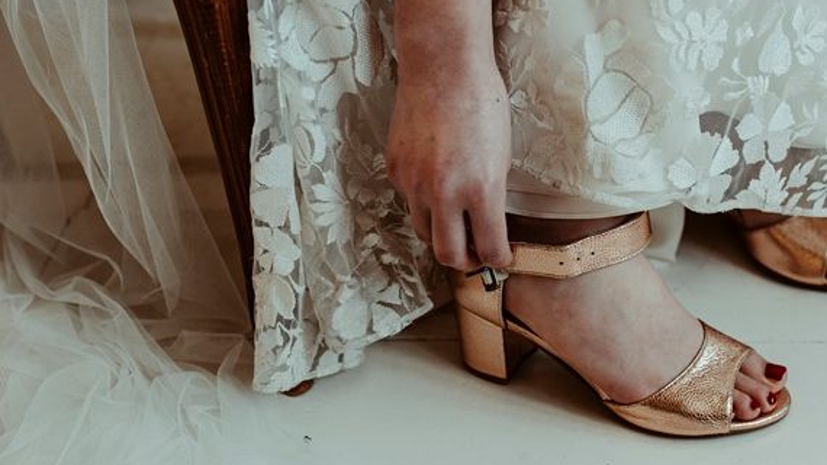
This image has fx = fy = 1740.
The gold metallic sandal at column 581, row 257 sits 45.1 in from the camera.
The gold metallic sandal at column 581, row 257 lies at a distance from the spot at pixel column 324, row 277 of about 6.8 in.
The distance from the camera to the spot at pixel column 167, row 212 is 45.4 in.
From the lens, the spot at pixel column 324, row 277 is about 46.0 in away.
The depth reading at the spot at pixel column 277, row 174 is 44.0 in.
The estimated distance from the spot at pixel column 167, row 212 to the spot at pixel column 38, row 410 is 6.1 in.
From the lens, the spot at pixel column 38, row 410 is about 43.9 in away.
